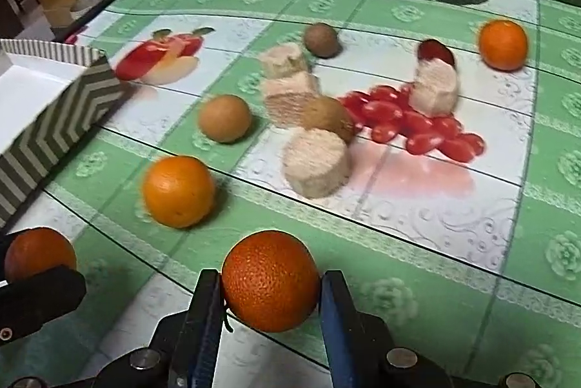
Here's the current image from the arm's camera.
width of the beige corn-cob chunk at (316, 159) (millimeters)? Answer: around 30 mm
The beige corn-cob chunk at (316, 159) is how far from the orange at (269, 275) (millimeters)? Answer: around 74 mm
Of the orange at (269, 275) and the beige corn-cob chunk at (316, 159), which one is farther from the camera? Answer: the beige corn-cob chunk
